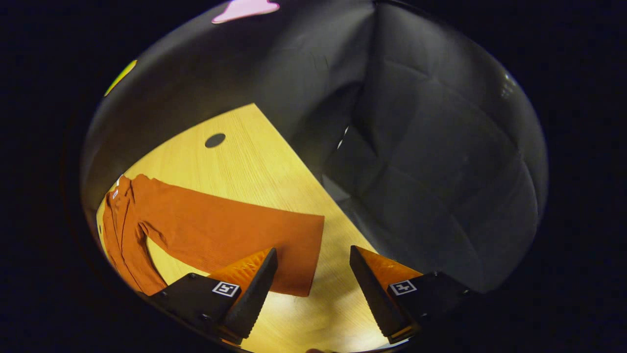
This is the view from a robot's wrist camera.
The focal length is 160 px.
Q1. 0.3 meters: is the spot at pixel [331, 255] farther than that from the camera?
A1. no

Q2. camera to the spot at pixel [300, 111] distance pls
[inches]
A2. around 19.4 inches

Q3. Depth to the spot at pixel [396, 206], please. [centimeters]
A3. around 52.8 centimeters

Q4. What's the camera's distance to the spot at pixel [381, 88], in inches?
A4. around 15.8 inches

